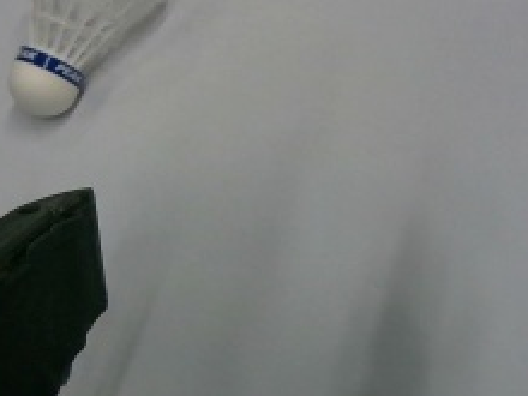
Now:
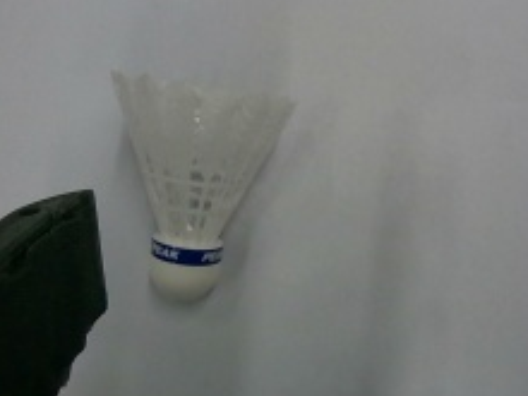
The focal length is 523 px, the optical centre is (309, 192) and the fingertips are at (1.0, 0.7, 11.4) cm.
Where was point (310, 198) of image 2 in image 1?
[176, 67]
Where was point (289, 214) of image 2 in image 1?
[154, 77]
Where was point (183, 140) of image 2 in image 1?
out of view
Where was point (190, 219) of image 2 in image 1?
[66, 32]
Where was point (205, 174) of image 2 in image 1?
out of view
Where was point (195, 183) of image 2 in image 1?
out of view
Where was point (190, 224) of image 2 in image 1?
[64, 37]
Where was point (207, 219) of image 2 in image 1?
[81, 38]
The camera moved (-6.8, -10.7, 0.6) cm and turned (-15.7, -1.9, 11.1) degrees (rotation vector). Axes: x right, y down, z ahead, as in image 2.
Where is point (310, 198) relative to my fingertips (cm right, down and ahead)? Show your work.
Same point in image 1: (176, 67)
Lens distortion: small
Without the rotation = (176, 67) rotated by (15.7, 1.9, -11.1) degrees = (143, -66)
Disparity in y = -66 − 198 = -264 px
Pixels from centre = -66 − 192 = -258 px
Depth = (focal length × move down − pixels from centre × move ahead) / disparity = (523 × (-10.7) − (-258) × 0.6) / (-264) = (-5596.1 − (-154.8)) / (-264) = -5441.3 / (-264) = 20.6 cm
Right of the camera = (x − centre x) × depth / focal length = (310 − 309) × 20.6 / 523 = 0.0 cm
Down from the camera = (y − centre y) × depth / focal length = (198 − 192) × 20.6 / 523 = 0.2 cm
From the fingertips = (right, down, depth) − fingertips = (0.0, 0.2, 20.6) − (1.0, 0.7, 11.4) = (-1.0, -0.5, 9.2) cm
Would the fingertips close on that exact spot? no
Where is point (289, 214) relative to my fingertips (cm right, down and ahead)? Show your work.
Same point in image 1: (154, 77)
Lens distortion: small
Without the rotation = (154, 77) rotated by (15.7, 1.9, -11.1) degrees = (123, -49)
Disparity in y = -49 − 214 = -263 px
Pixels from centre = -49 − 192 = -241 px
Depth = (focal length × move down − pixels from centre × move ahead) / disparity = (523 × (-10.7) − (-241) × 0.6) / (-263) = (-5596.1 − (-144.6)) / (-263) = -5451.5 / (-263) = 20.7 cm
Right of the camera = (x − centre x) × depth / focal length = (289 − 309) × 20.7 / 523 = -0.8 cm
Down from the camera = (y − centre y) × depth / focal length = (214 − 192) × 20.7 / 523 = 0.9 cm
From the fingertips = (right, down, depth) − fingertips = (-0.8, 0.9, 20.7) − (1.0, 0.7, 11.4) = (-1.8, 0.2, 9.3) cm
Would the fingertips close on that exact spot? no
